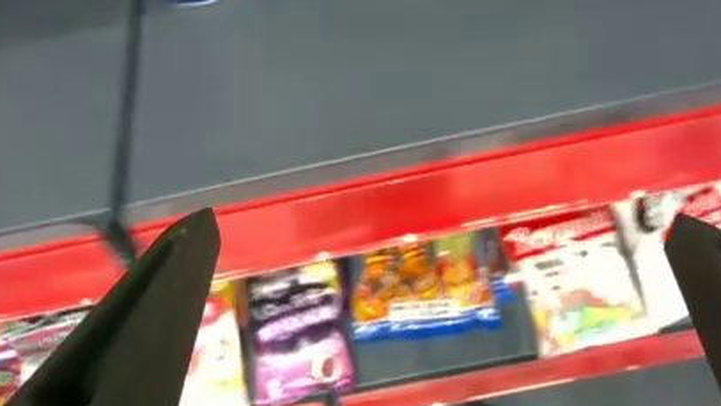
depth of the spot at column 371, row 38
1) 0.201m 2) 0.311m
2) 0.311m
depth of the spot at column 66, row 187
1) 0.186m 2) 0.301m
2) 0.301m
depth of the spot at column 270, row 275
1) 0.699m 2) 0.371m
1) 0.699m
